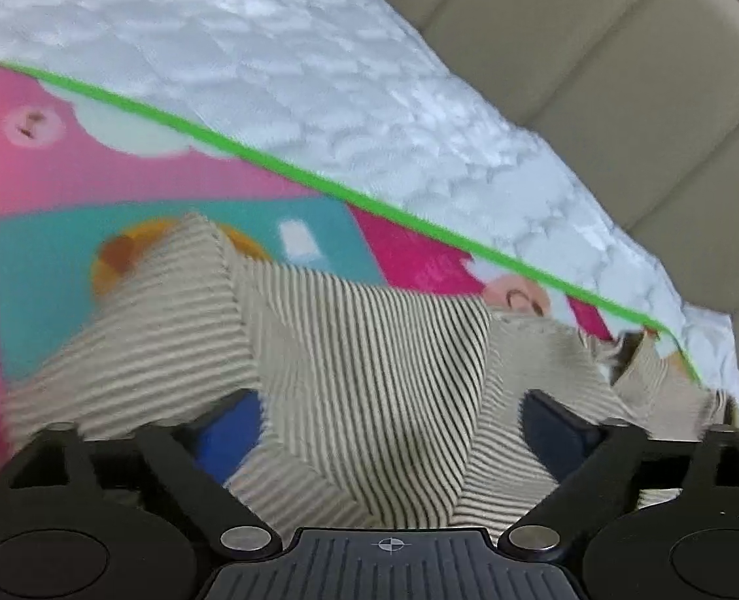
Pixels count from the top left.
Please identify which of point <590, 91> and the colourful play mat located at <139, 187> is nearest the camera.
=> the colourful play mat located at <139, 187>
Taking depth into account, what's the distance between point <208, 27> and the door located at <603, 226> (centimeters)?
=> not visible
